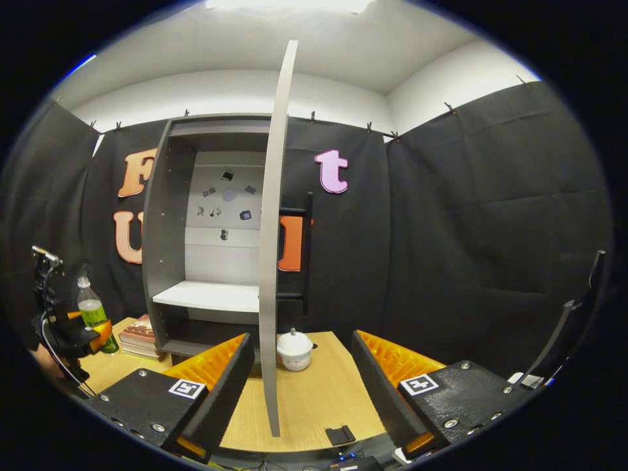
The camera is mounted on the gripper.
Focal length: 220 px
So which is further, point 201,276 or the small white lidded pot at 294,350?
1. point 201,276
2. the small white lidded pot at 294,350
1
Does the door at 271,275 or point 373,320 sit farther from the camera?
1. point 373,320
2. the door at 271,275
1
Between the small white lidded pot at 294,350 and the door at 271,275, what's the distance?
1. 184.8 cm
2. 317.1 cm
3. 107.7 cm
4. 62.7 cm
4
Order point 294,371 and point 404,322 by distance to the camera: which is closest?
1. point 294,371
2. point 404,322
1
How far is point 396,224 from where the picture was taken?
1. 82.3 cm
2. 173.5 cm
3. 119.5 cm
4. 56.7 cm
3
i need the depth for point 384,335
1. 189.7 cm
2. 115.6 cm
2
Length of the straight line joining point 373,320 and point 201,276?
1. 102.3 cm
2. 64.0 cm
1
